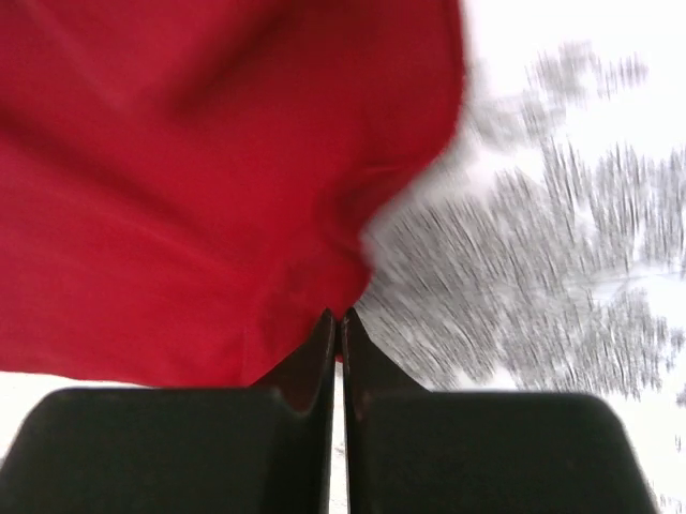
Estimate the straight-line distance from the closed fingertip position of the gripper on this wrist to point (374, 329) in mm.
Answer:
33

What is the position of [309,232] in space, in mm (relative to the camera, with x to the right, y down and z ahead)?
(-13, -11, 165)

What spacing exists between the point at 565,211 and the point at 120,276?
190mm

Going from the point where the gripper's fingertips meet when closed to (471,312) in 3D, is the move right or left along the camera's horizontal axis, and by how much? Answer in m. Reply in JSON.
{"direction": "right", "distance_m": 0.051}

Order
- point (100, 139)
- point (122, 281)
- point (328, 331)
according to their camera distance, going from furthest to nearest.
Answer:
point (122, 281) > point (100, 139) > point (328, 331)

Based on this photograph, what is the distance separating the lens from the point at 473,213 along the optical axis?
14.5cm

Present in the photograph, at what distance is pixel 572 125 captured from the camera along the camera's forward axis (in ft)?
0.413

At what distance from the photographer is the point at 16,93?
159 millimetres

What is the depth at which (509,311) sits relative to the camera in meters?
0.159

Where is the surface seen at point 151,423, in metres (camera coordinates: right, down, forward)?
(-0.015, 0.013, 0.032)

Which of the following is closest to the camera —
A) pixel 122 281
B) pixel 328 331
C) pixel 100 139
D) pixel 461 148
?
pixel 328 331

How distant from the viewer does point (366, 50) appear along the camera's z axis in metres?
0.130

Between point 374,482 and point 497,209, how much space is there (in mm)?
127

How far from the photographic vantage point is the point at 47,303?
21.4 centimetres

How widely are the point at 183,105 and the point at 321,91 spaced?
0.051 meters

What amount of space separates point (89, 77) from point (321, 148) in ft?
0.295

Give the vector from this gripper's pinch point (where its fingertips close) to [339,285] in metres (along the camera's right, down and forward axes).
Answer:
(0.000, -0.010, 0.022)

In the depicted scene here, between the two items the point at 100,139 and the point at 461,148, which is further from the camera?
the point at 100,139

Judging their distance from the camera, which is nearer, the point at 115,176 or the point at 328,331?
the point at 328,331

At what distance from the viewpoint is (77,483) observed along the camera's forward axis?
3.0 cm

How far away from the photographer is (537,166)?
134mm

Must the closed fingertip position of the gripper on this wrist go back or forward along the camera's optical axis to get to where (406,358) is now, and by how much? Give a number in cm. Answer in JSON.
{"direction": "forward", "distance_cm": 3.1}

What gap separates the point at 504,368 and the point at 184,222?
0.475ft

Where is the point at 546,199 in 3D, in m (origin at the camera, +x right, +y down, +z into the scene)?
(0.067, -0.020, 0.138)

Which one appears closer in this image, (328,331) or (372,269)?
(328,331)

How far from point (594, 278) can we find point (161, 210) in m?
0.168

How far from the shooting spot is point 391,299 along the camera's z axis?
0.169 meters
